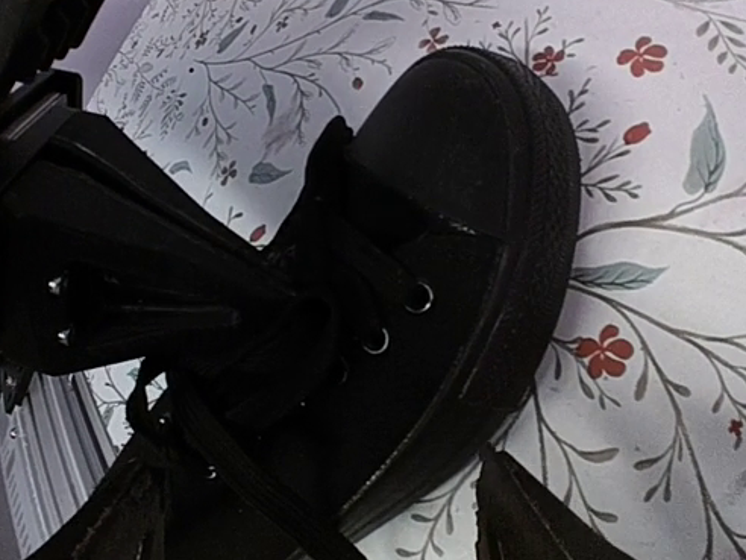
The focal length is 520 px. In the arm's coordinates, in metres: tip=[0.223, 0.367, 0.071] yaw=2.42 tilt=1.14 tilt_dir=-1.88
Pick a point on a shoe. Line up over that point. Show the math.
Shoe: at (425, 242)
Going straight down, the gripper lands at: (433, 482)
Error right in the picture ≈ 0.018 m
Error up in the picture ≈ 0.056 m
Picture right, in the arm's axes = (cos(yaw), sin(yaw)) = (cos(2.42), sin(2.42)) = (-0.751, 0.661)
Picture up, in the arm's axes = (-sin(yaw), cos(yaw)) = (-0.661, -0.751)
Move = error right * picture right + error up * picture up = 0.018 * (-0.751, 0.661) + 0.056 * (-0.661, -0.751) = (-0.051, -0.030) m
New position = tip + move = (0.223, 0.367) + (-0.051, -0.030) = (0.172, 0.337) m
Length of the move = sqrt((-0.051)^2 + (-0.030)^2) = 0.059 m
Lined up before moving (within 0.02 m)? 0.059 >= 0.02, so no
